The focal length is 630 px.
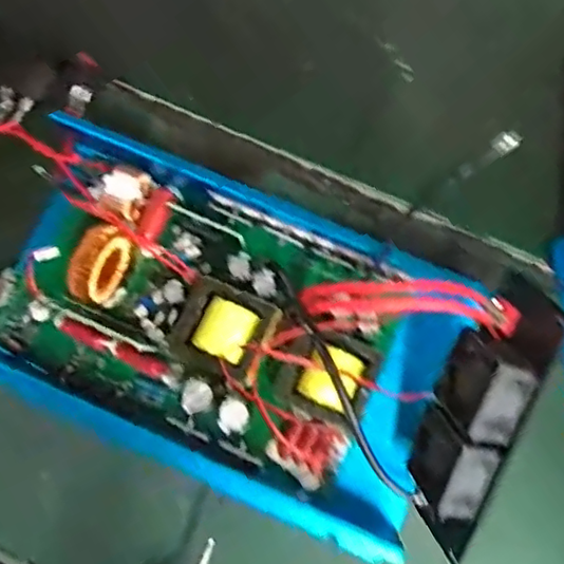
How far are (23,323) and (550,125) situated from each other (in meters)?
0.392

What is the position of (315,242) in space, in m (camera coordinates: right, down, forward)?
(0.019, -0.022, 0.351)

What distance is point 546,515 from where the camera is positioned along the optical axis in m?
0.411

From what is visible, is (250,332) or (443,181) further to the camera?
(443,181)

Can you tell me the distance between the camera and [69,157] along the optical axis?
1.183 ft

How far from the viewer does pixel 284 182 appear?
390mm

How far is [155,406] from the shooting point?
35.7 centimetres

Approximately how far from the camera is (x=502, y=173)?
0.487 meters

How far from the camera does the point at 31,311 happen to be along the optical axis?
1.165 feet

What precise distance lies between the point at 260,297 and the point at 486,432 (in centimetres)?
13.2

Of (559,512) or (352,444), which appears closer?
(352,444)

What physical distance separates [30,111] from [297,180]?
0.540ft

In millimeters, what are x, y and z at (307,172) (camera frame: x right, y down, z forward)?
(16, -68, 393)

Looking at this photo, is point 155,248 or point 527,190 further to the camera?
point 527,190

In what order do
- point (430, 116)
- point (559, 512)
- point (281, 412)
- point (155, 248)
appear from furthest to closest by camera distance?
point (430, 116) > point (559, 512) > point (155, 248) > point (281, 412)

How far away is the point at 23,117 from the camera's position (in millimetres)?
380

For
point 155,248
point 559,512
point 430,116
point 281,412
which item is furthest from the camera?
point 430,116

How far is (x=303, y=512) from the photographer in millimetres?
347

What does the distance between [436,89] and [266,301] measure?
21.8 centimetres

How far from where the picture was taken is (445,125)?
0.468 metres

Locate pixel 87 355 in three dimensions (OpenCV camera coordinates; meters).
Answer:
(-0.111, 0.042, 0.367)

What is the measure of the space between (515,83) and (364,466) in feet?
0.967

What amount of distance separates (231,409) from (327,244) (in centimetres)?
10.5
